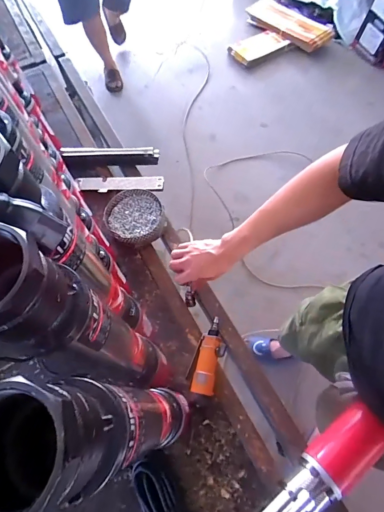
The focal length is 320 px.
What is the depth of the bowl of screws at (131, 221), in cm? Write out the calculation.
Edge pixels: (103, 219), (166, 219)
True span across the view ~ 15.1 cm
Apparent span = 166 - 103 = 63 px
Depth = focal length * true span / apparent span = 320 * 15.1 / 63 = 76.7 cm
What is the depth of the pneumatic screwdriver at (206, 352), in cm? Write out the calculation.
Edge pixels: (217, 317), (195, 395)
True span across the view ~ 16.0 cm
Apparent span = sqrt((217 - 195)**2 + (395 - 317)**2) = 81 px
Depth = focal length * true span / apparent span = 320 * 16.0 / 81 = 63.2 cm
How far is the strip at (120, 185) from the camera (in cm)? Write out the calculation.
Edge pixels: (78, 185), (164, 183)
True span across the view ~ 22.2 cm
Apparent span = sqrt((164 - 78)**2 + (185 - 183)**2) = 86 px
Depth = focal length * true span / apparent span = 320 * 22.2 / 86 = 82.6 cm
